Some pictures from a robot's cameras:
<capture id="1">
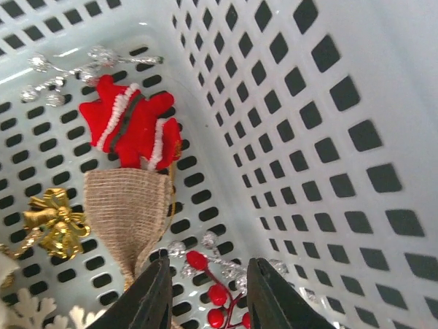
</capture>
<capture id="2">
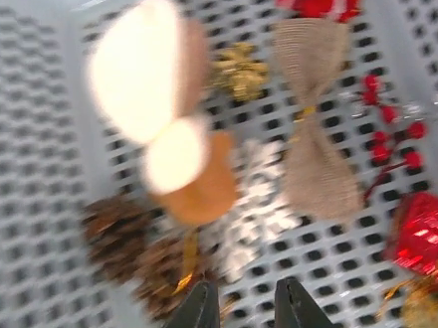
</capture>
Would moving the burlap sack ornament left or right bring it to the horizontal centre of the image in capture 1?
Right.
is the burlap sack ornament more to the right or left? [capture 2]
Right.
